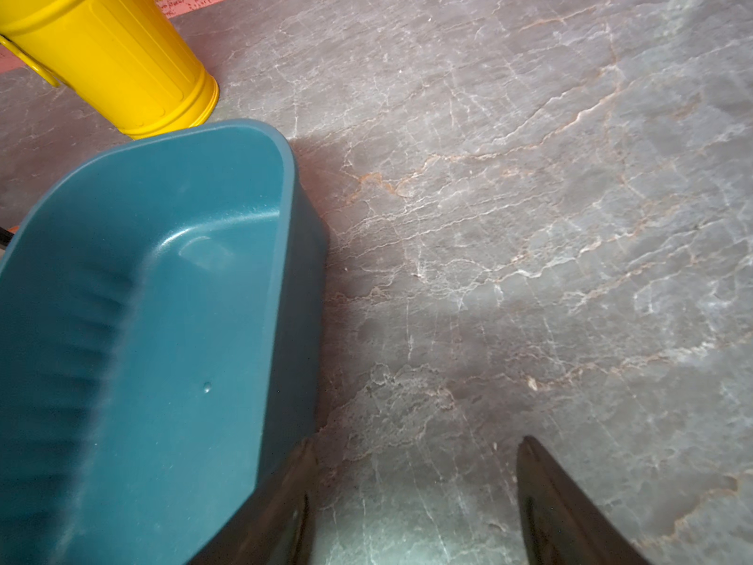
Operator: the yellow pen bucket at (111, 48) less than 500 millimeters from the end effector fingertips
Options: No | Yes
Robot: Yes
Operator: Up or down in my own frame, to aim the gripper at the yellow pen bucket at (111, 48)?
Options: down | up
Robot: up
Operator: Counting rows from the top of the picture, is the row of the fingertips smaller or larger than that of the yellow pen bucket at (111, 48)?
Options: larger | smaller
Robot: larger
